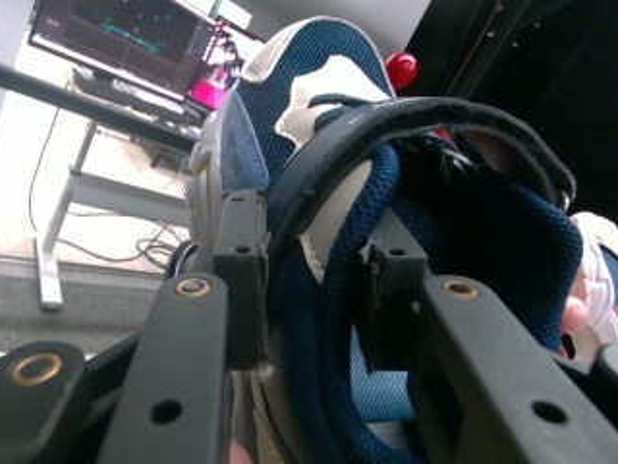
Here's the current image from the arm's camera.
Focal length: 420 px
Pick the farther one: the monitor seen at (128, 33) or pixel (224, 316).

The monitor seen at (128, 33).

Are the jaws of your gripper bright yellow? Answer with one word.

No

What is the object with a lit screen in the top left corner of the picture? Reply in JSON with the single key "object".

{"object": "monitor"}

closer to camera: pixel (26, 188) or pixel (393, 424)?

Pixel (393, 424).

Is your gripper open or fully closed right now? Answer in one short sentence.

My gripper is partly open, with part of a shoe between its jaws.

